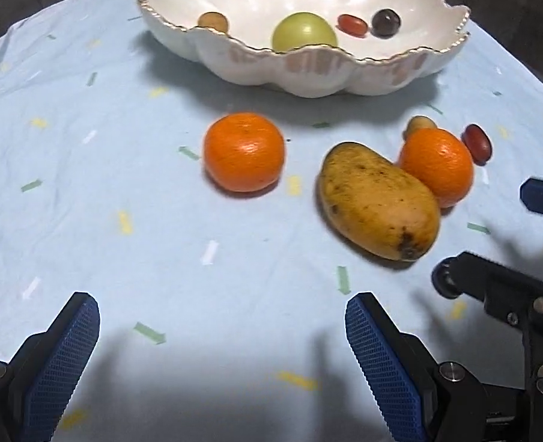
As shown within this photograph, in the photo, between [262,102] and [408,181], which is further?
[262,102]

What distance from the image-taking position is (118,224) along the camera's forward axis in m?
0.185

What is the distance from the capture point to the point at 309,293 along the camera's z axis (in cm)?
17.3

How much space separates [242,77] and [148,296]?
0.462 feet

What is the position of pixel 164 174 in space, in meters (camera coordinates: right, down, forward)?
(-0.062, -0.027, 0.206)

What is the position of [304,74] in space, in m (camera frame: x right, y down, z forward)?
(0.020, -0.082, 0.199)

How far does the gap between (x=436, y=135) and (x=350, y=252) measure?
80 millimetres

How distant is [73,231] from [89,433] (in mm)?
107

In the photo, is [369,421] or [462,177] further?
[462,177]

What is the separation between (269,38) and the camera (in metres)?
0.293

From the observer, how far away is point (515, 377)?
0.149m

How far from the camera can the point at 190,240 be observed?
184 millimetres

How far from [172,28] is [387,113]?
0.161 meters

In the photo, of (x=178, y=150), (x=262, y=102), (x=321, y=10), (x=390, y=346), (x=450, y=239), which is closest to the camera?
(x=390, y=346)

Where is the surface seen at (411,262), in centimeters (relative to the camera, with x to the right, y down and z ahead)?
(7.5, 2.2, 18.6)

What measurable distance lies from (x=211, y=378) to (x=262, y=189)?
0.348ft

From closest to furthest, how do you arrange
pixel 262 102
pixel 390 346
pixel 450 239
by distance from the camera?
pixel 390 346 < pixel 450 239 < pixel 262 102

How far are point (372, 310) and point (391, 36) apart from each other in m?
0.292

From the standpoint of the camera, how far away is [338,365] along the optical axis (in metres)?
0.153

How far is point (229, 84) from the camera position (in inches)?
10.21

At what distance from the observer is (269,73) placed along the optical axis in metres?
0.206

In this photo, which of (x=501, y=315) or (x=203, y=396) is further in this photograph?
(x=203, y=396)

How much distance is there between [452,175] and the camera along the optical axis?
17.9cm
